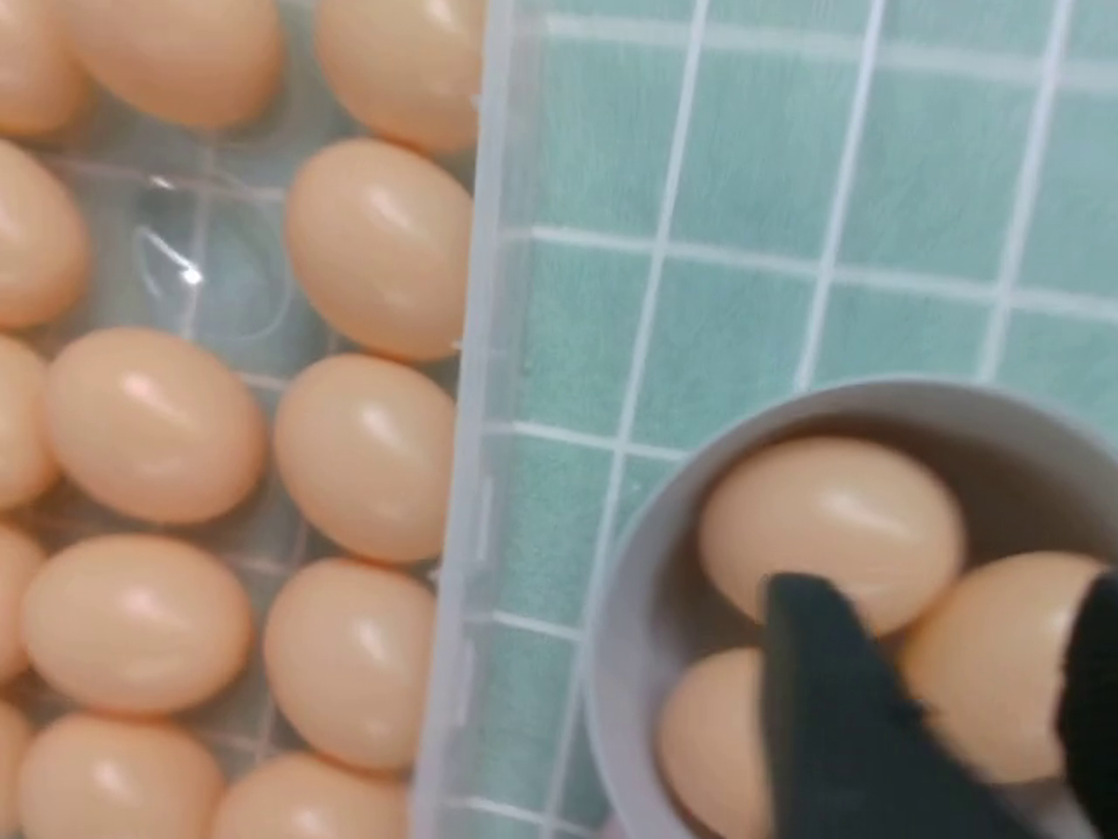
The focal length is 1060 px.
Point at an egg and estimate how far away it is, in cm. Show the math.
Location: (844, 511)
Opposite edges: (702, 517), (964, 547)
Apparent size = sqrt((964 - 702)^2 + (547 - 517)^2) = 264 px
Physical size ≈ 5.3 cm
Distance from the camera = focal length * physical size / apparent size = 1060 * 5.3 / 264 = 21.3 cm
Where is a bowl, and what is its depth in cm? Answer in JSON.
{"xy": [1031, 476], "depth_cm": 22.8}
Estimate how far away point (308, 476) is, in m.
0.236
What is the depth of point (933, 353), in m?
0.247
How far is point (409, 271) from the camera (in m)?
0.231
